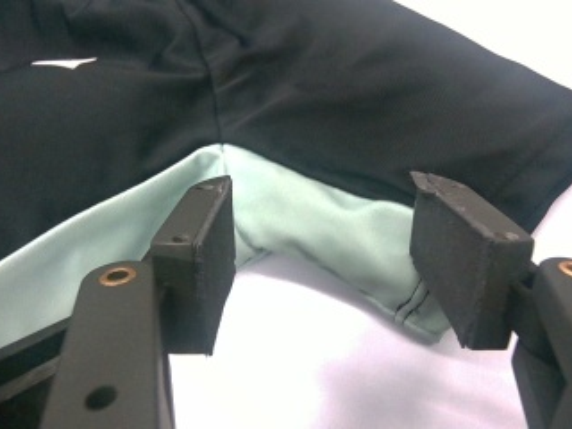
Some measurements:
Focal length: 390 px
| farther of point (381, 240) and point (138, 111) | Point (138, 111) |
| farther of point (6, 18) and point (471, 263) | Point (6, 18) |
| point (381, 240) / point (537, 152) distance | 65 millimeters |
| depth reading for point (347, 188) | 140 millimeters |
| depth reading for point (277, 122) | 153 millimeters |
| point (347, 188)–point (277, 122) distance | 39 millimeters |
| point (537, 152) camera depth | 130 millimeters |
